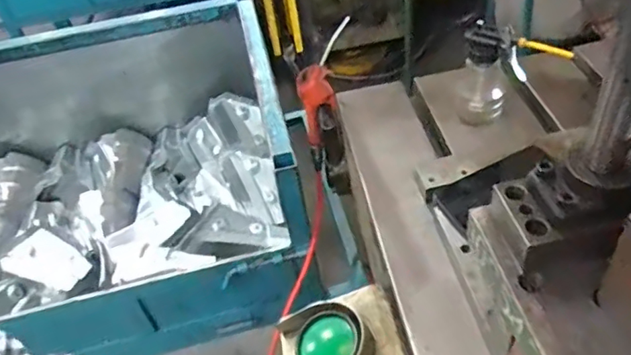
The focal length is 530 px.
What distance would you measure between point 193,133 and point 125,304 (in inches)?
21.38

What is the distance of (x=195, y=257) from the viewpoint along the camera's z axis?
1.077 metres

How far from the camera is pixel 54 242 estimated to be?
3.704 feet

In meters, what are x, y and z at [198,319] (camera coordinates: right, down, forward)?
(-0.226, 0.274, 1.070)

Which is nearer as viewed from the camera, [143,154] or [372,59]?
[143,154]

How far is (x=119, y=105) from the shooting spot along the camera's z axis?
1.584 metres

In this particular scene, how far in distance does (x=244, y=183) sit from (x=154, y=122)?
0.513 metres

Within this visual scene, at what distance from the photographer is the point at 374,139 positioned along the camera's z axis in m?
0.803

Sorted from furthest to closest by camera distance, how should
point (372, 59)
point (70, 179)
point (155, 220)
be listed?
1. point (372, 59)
2. point (70, 179)
3. point (155, 220)

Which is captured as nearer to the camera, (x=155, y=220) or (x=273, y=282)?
(x=273, y=282)

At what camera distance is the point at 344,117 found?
0.844 meters

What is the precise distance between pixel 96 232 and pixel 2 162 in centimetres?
40.4

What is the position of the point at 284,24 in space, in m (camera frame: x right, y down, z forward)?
(-0.053, -0.261, 0.892)

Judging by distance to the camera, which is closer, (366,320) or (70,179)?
(366,320)

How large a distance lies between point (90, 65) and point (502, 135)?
3.866 feet

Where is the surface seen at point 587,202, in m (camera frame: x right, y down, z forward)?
(0.215, 0.019, 0.412)

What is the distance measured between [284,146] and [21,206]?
2.587 ft

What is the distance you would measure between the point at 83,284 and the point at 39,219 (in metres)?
0.342

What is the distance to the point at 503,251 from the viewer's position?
476mm

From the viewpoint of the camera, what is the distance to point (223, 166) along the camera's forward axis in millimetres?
1294

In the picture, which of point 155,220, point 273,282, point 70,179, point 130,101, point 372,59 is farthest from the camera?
point 372,59

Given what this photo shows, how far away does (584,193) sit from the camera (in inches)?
16.25

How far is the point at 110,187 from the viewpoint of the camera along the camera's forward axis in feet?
4.316
